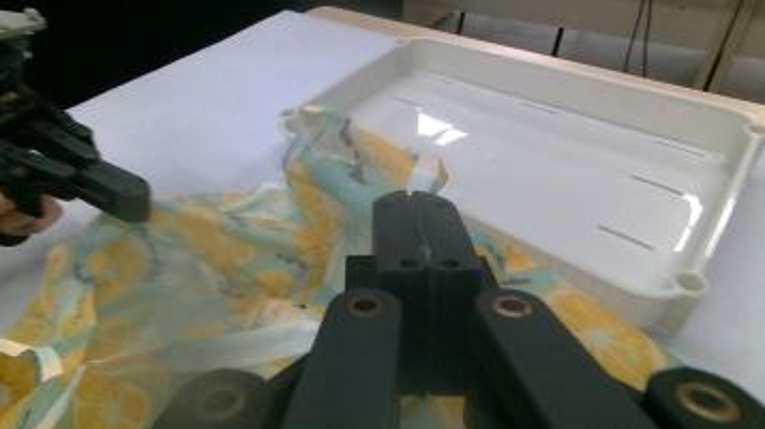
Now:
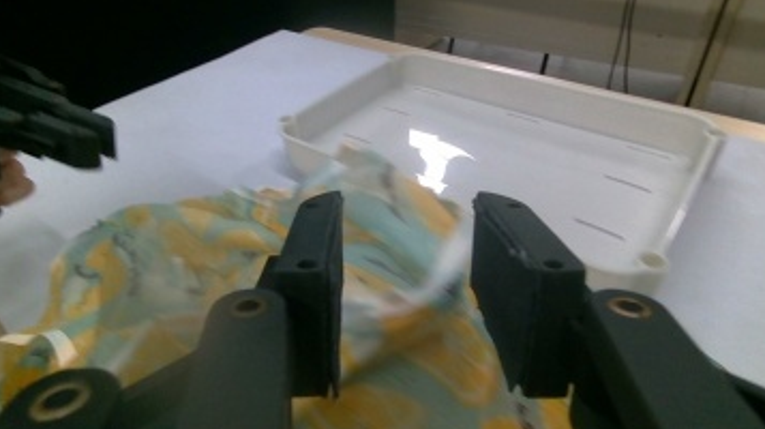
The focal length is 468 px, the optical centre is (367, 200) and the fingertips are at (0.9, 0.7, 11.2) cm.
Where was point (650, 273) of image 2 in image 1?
[687, 297]
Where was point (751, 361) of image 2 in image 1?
out of view
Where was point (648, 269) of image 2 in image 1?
[685, 292]
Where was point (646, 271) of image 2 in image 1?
[682, 294]
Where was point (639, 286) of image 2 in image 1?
[671, 311]
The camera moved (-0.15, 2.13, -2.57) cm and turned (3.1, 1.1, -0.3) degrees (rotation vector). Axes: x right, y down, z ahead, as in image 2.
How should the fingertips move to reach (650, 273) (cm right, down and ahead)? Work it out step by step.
Same point in image 1: (687, 297)
Lens distortion: small
Corrected for the turn = (687, 297) rotated by (-3.1, -1.1, 0.3) degrees = (677, 324)
Parallax in y = 324 - 273 = 51 px
Pixels from centre = 324 - 200 = 124 px
Depth = (focal length * move down - pixels from centre * move ahead) / parallax = (468 * 2.13 - 124 * (-2.57)) / 51 = (996.84 - (-318.68)) / 51 = 1315.52 / 51 = 25.8 cm
Right of the camera ~ 15.7 cm
Down from the camera ~ 4.1 cm
Offset = (right, down, depth) - fingertips = (15.7, 4.1, 25.8) - (0.9, 0.7, 11.2) = (14.8, 3.4, 14.6) cm
Between the fingers? no
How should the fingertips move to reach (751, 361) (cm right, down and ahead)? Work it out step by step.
Same point in image 1: out of view, so can't triangulate
Depth by eye ~ 25.1 cm
Right of the camera ~ 20.8 cm
Down from the camera ~ 8.7 cm
Offset = (right, down, depth) - fingertips = (20.8, 8.7, 25.1) - (0.9, 0.7, 11.2) = (19.9, 8.0, 13.9) cm
Between the fingers? no
